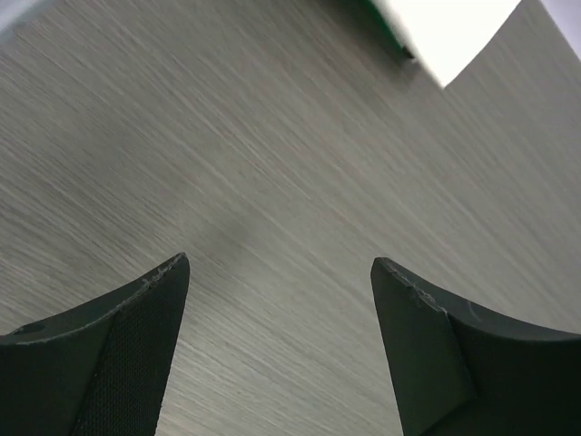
[request] From the camera's viewpoint, is pixel (157, 89) closer in than pixel (132, 398)? Yes or no?
[reply] No
[request] From the camera's viewpoint, is pixel (376, 314) closer in than pixel (454, 340)? Yes or no?
[reply] No
[request] distance from pixel (454, 340) to pixel (182, 176)? Roughly is fine. Reply in plain English.
[reply] Looks like 224 millimeters.
[request] Camera-to-pixel (17, 233) range? Roughly is fine. Reply in plain English.
[reply] Approximately 218 millimeters.
